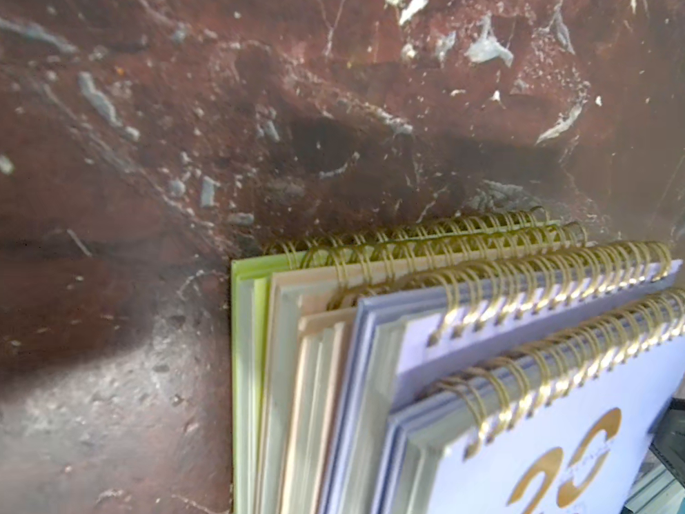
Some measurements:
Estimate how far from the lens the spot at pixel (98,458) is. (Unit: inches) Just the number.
4.6
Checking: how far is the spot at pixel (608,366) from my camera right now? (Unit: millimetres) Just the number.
133
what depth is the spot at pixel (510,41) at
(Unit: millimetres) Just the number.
179
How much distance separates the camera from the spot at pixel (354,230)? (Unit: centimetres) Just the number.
15.5
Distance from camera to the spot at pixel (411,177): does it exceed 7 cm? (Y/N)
Y
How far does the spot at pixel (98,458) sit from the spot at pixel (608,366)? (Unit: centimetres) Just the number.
14.3
